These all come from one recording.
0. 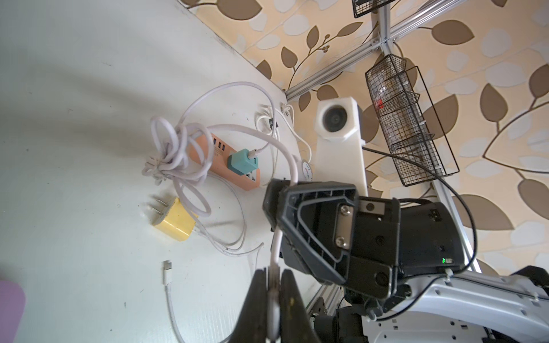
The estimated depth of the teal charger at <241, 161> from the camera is 13.5 inches.
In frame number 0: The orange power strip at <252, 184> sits 16.2 inches from the camera.
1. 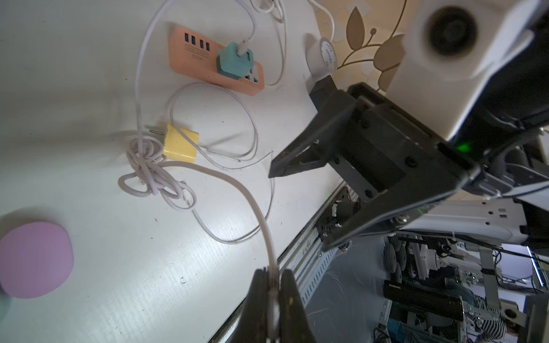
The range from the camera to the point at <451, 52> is 4.0 inches.
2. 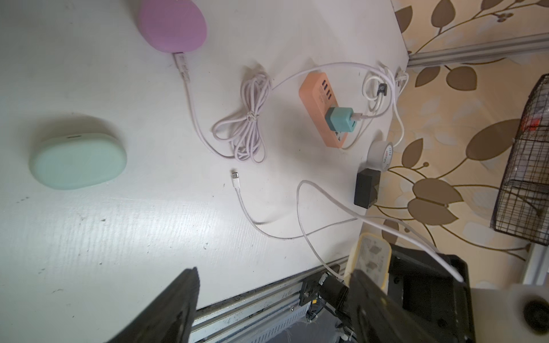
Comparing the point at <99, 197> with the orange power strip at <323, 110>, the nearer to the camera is the point at <99, 197>.
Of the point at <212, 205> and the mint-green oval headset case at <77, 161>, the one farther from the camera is the point at <212, 205>.
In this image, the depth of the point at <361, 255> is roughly 6.8 inches.
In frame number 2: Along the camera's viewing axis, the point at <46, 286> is 6.8 inches out.
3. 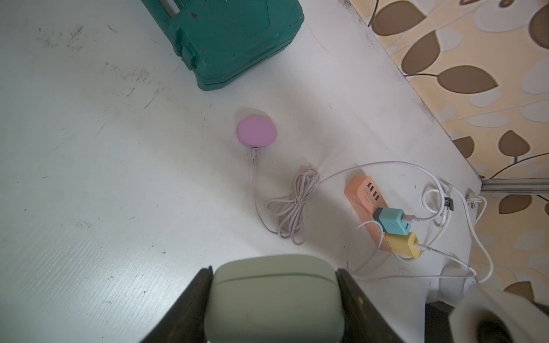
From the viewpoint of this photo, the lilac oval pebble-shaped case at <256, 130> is 10.9 inches away.
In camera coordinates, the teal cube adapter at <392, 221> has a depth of 13.0 inches.
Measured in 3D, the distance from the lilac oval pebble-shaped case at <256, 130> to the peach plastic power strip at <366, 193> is 9.2 inches.
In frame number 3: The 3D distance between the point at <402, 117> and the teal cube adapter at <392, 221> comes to 10.9 inches.
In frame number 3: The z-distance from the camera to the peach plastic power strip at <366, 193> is 14.1 inches.
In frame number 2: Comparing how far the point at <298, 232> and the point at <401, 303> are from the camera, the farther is the point at <298, 232>.
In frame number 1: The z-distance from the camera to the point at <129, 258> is 8.8 inches.
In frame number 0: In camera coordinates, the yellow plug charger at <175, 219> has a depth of 9.9 inches.
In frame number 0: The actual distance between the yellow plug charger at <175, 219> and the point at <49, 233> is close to 4.3 inches.
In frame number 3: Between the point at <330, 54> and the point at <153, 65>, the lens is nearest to the point at <153, 65>.
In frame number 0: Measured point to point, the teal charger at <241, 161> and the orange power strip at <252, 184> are 3.2 inches apart.
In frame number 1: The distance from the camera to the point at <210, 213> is 11.7 inches.
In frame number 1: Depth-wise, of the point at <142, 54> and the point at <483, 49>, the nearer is the point at <483, 49>.
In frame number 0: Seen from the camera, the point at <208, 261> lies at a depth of 11.9 inches.
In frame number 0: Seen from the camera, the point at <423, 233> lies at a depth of 7.7 inches.
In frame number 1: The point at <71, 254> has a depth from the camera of 7.0 inches.
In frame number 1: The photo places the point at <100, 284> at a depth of 8.1 inches.
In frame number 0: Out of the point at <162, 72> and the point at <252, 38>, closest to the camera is the point at <162, 72>.
